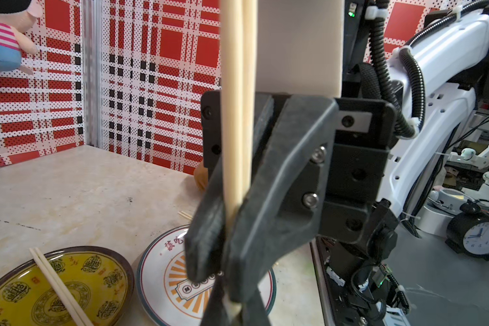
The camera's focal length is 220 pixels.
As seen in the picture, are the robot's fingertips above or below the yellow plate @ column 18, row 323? above
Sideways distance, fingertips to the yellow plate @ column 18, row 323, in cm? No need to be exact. 23 centimetres left
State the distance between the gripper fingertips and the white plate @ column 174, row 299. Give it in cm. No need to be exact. approximately 24 centimetres
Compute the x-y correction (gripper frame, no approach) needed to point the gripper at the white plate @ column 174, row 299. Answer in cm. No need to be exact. 8 centimetres left, 19 centimetres down
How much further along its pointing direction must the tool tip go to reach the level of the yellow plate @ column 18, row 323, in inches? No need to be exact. approximately 3 inches
